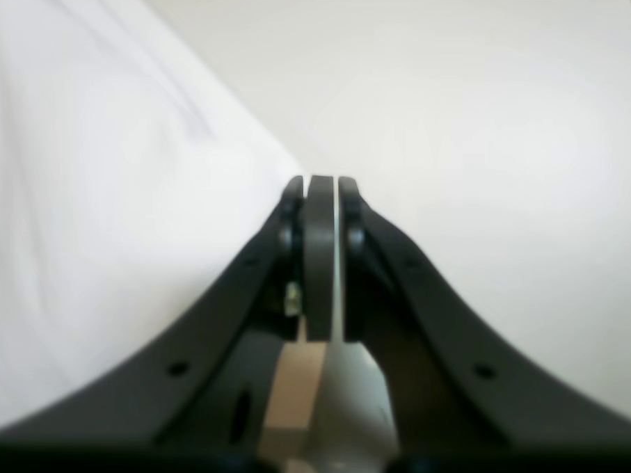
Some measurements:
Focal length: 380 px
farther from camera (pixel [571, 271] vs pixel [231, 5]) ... pixel [231, 5]
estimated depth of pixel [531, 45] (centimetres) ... 14
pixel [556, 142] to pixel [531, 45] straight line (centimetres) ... 4
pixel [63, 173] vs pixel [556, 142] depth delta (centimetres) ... 5
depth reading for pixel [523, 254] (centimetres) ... 15
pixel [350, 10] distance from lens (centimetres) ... 16
